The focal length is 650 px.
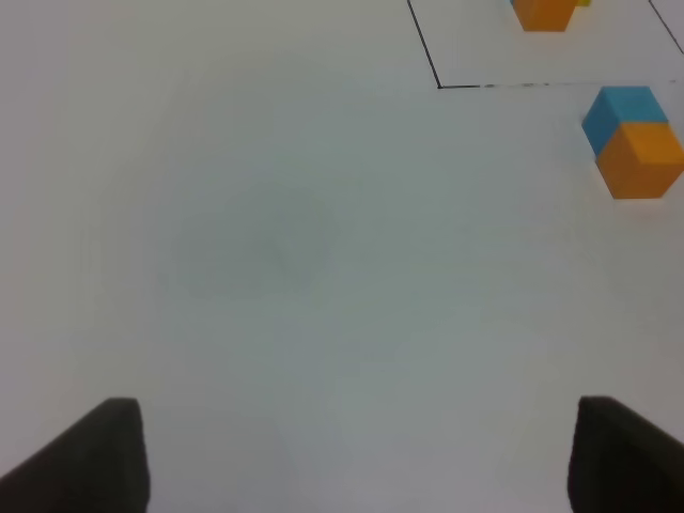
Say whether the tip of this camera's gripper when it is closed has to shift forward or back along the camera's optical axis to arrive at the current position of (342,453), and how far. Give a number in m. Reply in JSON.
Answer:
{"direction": "forward", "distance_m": 0.223}

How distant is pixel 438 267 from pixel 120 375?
0.204 m

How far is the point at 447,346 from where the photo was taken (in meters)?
0.390

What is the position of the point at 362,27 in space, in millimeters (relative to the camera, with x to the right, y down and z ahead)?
(13, -199, 556)

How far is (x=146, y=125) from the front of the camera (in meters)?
0.465

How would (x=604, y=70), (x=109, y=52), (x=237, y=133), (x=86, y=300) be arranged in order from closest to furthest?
(x=86, y=300)
(x=237, y=133)
(x=109, y=52)
(x=604, y=70)

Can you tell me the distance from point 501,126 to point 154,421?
0.333 meters

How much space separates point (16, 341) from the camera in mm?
362

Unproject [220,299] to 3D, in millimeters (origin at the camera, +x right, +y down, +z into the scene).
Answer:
(-77, 24, 392)

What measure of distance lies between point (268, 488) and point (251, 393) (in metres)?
0.052

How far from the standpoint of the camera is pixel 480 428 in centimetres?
36.4

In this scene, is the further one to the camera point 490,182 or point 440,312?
point 490,182

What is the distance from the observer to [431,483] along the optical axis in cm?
34.3

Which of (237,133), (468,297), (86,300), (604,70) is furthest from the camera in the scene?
(604,70)

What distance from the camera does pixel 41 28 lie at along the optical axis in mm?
509

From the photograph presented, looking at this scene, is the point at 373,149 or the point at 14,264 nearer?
the point at 14,264

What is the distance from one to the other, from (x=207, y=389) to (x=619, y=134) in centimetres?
33.1

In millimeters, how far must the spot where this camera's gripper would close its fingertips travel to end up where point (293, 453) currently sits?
234

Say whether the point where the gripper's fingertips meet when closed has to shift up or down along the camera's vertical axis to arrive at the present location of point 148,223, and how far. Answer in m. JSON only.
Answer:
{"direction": "up", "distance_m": 0.054}

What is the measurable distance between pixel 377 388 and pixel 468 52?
321mm

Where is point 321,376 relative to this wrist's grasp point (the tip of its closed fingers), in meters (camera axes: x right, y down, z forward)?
(-0.019, 0.036, 0.247)

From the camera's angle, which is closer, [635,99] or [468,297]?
[468,297]

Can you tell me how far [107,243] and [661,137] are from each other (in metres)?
0.380

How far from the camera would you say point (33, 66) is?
0.485 meters

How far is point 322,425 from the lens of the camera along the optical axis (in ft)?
1.162

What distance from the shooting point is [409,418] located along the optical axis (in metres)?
0.362

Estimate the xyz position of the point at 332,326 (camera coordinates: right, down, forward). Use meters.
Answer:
(-0.009, 0.040, 0.390)
